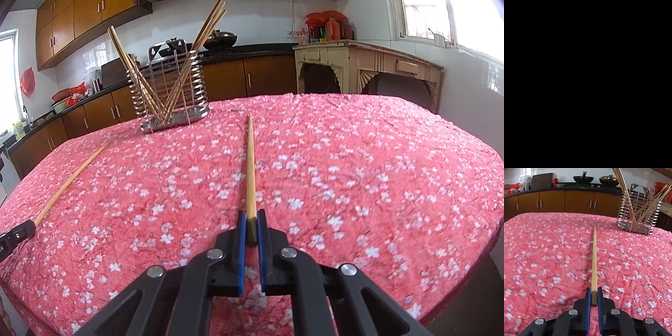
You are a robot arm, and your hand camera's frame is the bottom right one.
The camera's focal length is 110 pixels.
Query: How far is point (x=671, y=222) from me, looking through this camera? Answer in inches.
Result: around 48.7 in
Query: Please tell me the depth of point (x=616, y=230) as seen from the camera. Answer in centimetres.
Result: around 32.7 cm
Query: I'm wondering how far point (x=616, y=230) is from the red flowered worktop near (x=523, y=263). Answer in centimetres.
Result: around 27.1 cm
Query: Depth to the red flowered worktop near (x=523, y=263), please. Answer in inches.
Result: around 6.5 in
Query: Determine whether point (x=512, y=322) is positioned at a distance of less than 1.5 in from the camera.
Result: no
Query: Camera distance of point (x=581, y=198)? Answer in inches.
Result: around 51.6 in
